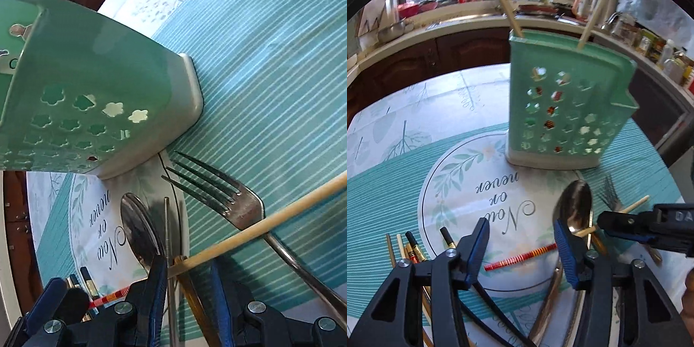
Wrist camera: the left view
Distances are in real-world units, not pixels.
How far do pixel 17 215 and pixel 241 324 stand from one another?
2.386ft

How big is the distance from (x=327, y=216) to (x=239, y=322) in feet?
0.183

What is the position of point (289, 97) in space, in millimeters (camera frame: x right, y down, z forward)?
(53, -37, 95)

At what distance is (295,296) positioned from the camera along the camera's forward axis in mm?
84

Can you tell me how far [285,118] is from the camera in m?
0.097

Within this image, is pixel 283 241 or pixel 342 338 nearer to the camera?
pixel 342 338

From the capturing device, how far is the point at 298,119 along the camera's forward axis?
0.092 m

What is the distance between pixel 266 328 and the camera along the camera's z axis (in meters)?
0.059

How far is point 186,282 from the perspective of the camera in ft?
0.405

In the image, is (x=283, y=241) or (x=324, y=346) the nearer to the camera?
(x=324, y=346)

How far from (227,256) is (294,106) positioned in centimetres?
8.0

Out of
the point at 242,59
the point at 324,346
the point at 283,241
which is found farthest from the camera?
the point at 242,59

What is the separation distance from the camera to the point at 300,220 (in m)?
0.088

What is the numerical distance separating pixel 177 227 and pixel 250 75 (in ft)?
0.310

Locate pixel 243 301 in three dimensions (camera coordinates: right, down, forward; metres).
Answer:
(0.027, 0.048, 0.076)

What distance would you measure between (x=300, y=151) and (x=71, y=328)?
118 mm

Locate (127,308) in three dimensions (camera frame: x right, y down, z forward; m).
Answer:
(-0.017, 0.048, 0.073)

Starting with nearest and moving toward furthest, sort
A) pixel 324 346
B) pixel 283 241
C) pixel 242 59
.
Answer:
pixel 324 346 < pixel 283 241 < pixel 242 59

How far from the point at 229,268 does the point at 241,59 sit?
112 mm

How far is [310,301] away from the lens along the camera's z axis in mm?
79

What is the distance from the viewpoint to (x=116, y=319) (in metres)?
0.067

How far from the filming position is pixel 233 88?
0.116 m
